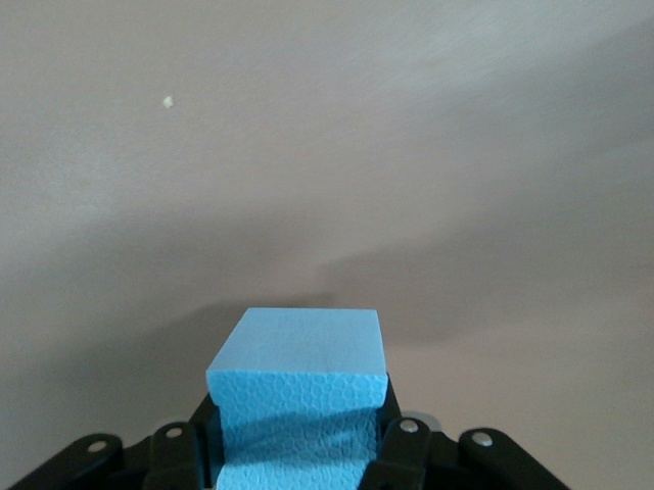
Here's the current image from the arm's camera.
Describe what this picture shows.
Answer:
A blue foam block sits between the black fingers of a gripper, in front of a plain greyish-beige surface with soft shadows.
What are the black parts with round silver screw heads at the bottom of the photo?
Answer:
Gripper fingers
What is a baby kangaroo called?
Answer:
A joey
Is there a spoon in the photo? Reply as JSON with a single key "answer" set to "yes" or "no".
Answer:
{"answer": "no"}
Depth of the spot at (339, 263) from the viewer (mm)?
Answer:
245
